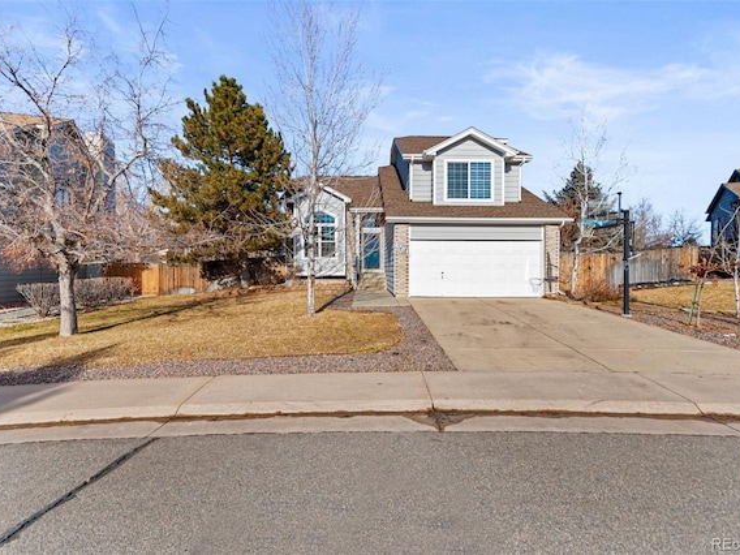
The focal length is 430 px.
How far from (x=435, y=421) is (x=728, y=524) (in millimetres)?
2588

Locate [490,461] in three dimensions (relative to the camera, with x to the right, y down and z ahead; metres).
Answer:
(1.08, 1.66, 3.83)

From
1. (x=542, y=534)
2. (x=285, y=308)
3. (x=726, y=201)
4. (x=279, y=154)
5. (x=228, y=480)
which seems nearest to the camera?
(x=542, y=534)

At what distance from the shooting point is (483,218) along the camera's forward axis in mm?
15677

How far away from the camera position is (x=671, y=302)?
14765 millimetres

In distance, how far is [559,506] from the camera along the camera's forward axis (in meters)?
3.13

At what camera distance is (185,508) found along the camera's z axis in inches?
126

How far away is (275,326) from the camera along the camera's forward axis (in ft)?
34.7

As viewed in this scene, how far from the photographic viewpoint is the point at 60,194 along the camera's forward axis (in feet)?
38.1

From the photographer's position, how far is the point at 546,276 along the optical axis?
16.2 m

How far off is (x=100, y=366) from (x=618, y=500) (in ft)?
24.9

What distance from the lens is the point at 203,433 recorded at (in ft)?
15.2

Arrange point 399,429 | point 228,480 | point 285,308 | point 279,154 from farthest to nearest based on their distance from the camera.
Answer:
point 279,154
point 285,308
point 399,429
point 228,480

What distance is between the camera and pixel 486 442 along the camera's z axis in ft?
13.9

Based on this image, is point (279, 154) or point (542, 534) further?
point (279, 154)

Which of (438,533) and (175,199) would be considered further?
(175,199)

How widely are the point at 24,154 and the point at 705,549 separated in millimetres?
12826

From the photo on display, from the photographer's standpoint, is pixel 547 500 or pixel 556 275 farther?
pixel 556 275

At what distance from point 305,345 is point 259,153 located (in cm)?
1305

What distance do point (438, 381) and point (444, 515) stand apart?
10.1 feet

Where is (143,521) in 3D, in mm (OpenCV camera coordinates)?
(-1592, 1722, 3063)

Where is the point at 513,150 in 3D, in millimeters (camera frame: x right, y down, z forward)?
(5789, -5102, 17111)

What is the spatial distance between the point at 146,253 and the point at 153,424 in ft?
25.5
